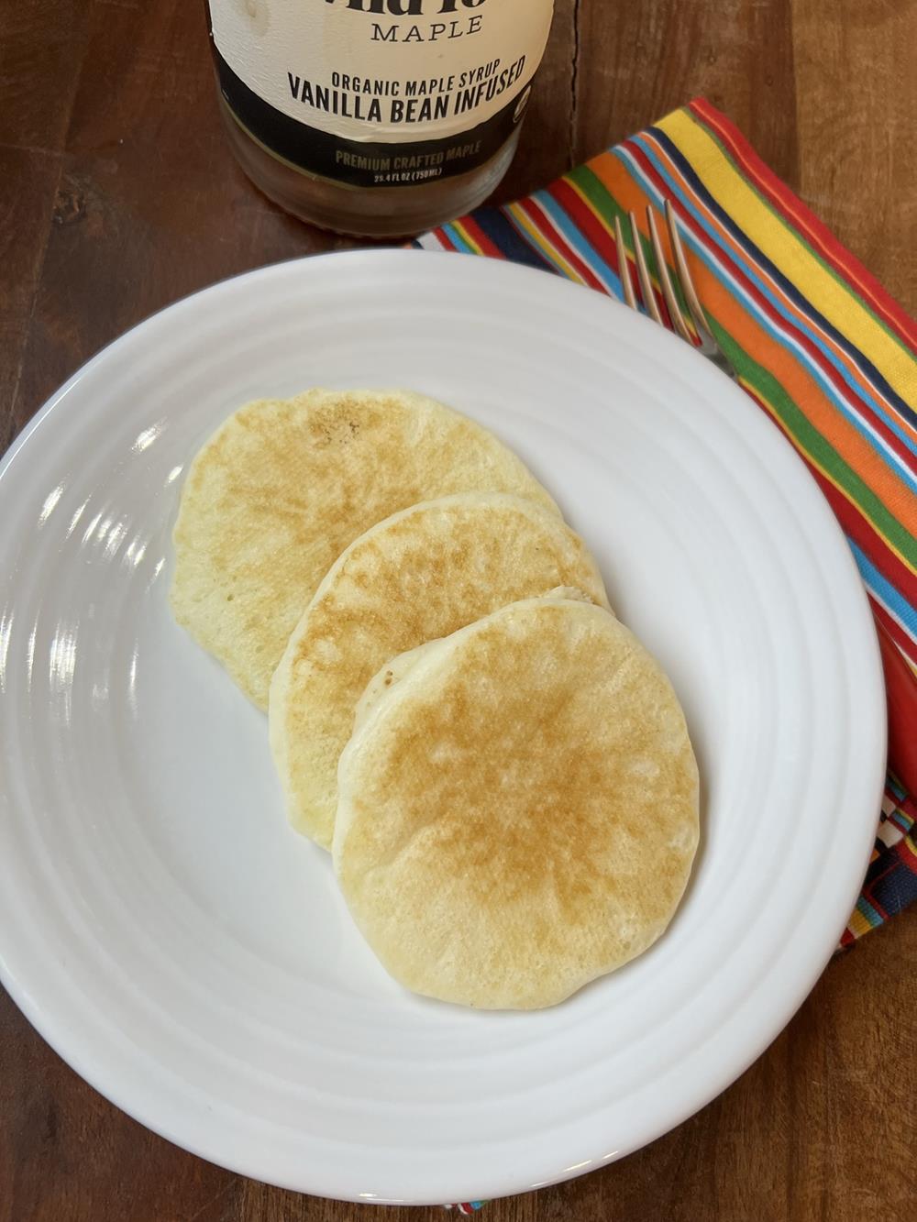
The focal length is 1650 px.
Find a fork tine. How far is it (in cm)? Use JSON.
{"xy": [688, 279], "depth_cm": 49.0}
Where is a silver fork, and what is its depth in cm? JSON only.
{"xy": [667, 286], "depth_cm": 49.0}
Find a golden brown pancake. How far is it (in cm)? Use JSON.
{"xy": [517, 807], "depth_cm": 42.4}
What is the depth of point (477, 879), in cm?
42.2
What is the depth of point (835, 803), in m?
0.43
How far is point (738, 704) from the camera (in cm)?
45.1
